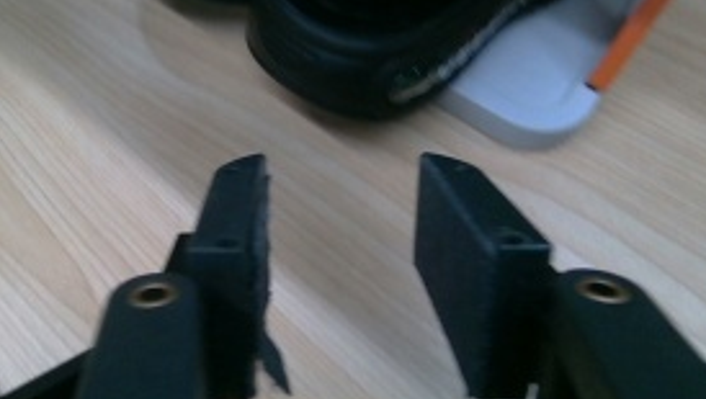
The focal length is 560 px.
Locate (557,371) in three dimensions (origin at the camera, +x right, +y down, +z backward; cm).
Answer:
(2.5, 2.1, -7.3)

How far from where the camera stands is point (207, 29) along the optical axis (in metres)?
0.22

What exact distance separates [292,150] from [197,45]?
0.06 m

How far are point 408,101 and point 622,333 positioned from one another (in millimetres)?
129

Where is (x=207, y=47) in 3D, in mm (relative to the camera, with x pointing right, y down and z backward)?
(-58, -61, -216)

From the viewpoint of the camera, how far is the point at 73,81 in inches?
8.03

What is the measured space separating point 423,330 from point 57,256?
11.8 centimetres

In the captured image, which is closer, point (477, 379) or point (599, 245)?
point (477, 379)

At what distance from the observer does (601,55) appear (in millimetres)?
220

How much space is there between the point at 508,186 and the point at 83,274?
0.472ft

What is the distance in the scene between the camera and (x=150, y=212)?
183mm

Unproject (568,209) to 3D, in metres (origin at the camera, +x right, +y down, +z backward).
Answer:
(0.072, 0.003, -0.197)

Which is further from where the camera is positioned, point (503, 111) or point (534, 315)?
point (503, 111)

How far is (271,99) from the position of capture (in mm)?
208

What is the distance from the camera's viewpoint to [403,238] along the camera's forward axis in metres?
0.19

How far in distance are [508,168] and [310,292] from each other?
3.26 inches

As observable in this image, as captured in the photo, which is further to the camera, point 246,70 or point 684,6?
point 684,6

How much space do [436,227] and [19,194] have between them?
0.506 ft

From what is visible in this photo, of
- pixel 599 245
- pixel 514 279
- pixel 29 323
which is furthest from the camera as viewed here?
pixel 599 245

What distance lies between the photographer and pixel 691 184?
0.21 metres

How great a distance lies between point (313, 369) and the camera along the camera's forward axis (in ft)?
0.54

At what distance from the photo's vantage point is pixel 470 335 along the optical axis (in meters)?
0.08

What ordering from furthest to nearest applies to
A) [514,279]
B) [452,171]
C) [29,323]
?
[29,323], [452,171], [514,279]
